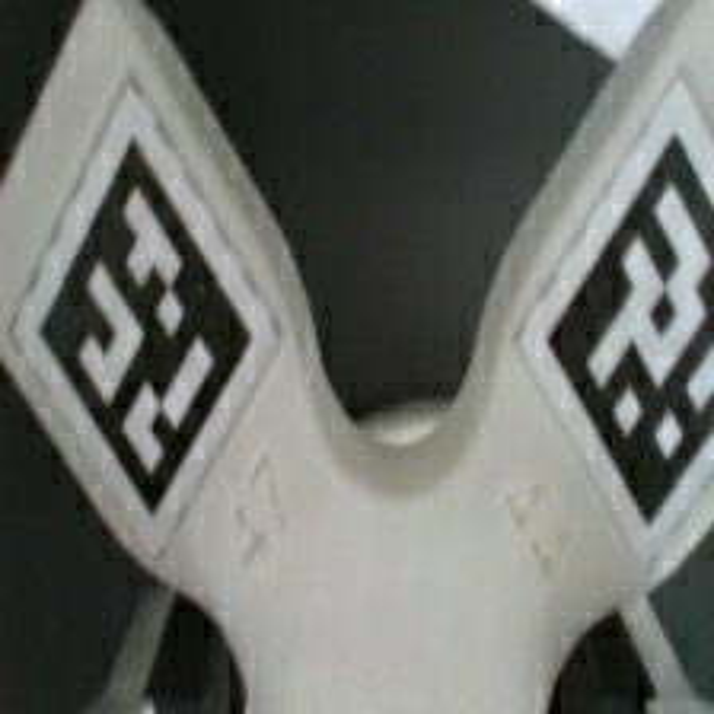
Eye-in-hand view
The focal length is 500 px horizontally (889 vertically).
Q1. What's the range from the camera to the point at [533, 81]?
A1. 7.8 in

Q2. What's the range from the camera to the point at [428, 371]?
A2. 7.8 in

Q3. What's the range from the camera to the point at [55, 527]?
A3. 7.2 in

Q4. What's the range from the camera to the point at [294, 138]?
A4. 7.3 in

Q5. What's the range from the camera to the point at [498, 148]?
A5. 7.8 in

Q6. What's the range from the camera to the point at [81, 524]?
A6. 7.3 in

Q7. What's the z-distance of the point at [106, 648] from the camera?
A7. 7.5 in

